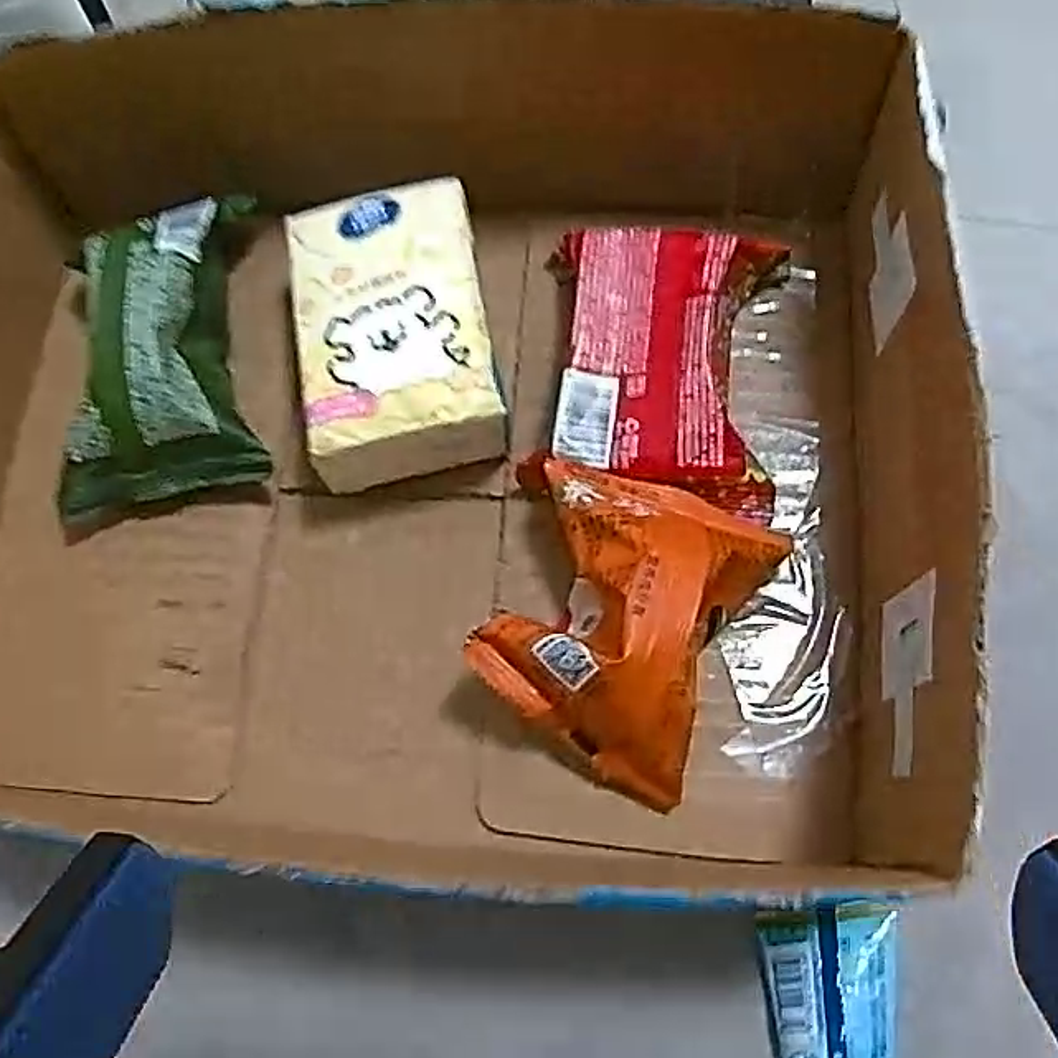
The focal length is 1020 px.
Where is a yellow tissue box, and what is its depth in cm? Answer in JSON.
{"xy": [395, 334], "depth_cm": 30.7}
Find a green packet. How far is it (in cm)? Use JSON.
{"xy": [152, 383], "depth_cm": 30.7}
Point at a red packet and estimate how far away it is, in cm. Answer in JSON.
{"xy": [647, 350], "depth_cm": 31.4}
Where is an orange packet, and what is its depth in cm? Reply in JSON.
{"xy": [631, 623], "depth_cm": 27.2}
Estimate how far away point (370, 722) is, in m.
0.316
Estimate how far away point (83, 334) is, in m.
0.363
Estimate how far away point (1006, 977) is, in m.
0.290
